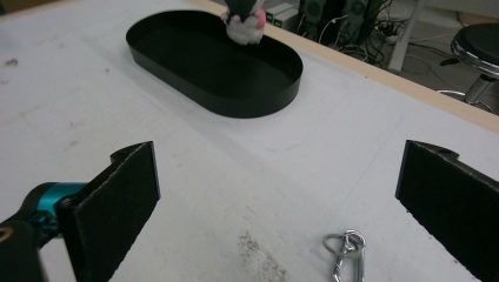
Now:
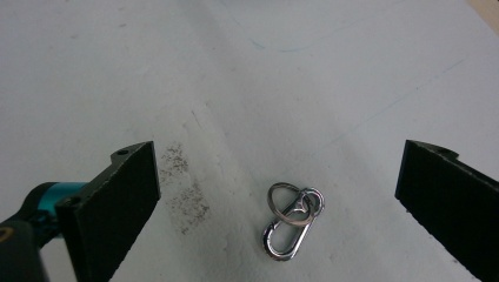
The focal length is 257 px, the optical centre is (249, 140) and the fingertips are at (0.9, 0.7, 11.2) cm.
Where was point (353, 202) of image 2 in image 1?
[384, 233]
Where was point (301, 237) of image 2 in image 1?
[362, 268]
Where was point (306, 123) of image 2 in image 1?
[325, 189]
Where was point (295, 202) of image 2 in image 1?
[344, 244]
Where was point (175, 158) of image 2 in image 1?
[248, 242]
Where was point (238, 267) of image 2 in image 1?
out of view
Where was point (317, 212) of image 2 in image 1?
[363, 244]
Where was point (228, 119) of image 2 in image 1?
[272, 203]
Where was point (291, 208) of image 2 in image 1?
[343, 250]
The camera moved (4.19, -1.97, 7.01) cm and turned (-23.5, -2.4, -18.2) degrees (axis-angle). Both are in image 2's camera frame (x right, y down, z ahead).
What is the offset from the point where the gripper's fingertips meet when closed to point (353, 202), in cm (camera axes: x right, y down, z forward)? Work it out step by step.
Match in image 1: (384, 233)
Lens distortion: small
With the camera's turn undone = (384, 233) rotated by (23.5, 2.4, 18.2) degrees = (368, 162)
Parallax in y = 162 - 202 = -40 px
Pixels from centre = 162 - 140 = 22 px
Depth = (focal length · move down - pixels from centre · move ahead) / parallax = (257 · (-1.97) - 22 · 7.01) / (-40) = (-506.29 - 154.22) / (-40) = -660.51 / (-40) = 16.5 cm
Right of the camera = (x - centre x) · depth / focal length = (353 - 249) · 16.5 / 257 = 6.7 cm
Down from the camera = (y - centre y) · depth / focal length = (202 - 140) · 16.5 / 257 = 4.0 cm
Offset = (right, down, depth) - fingertips = (6.7, 4.0, 16.5) - (0.9, 0.7, 11.2) = (5.8, 3.3, 5.3) cm
Would the fingertips close on that exact spot? no
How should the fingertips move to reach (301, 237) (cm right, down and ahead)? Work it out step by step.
Match in image 1: (362, 268)
Lens distortion: small
With the camera's turn undone = (362, 268) rotated by (23.5, 2.4, 18.2) degrees = (334, 182)
Parallax in y = 182 - 237 = -55 px
Pixels from centre = 182 - 140 = 42 px
Depth = (focal length · move down - pixels from centre · move ahead) / parallax = (257 · (-1.97) - 42 · 7.01) / (-55) = (-506.29 - 294.42) / (-55) = -800.71 / (-55) = 14.6 cm
Right of the camera = (x - centre x) · depth / focal length = (301 - 249) · 14.6 / 257 = 3.0 cm
Down from the camera = (y - centre y) · depth / focal length = (237 - 140) · 14.6 / 257 = 5.5 cm
Offset = (right, down, depth) - fingertips = (3.0, 5.5, 14.6) - (0.9, 0.7, 11.2) = (2.1, 4.8, 3.4) cm
Would the fingertips close on that exact spot? no
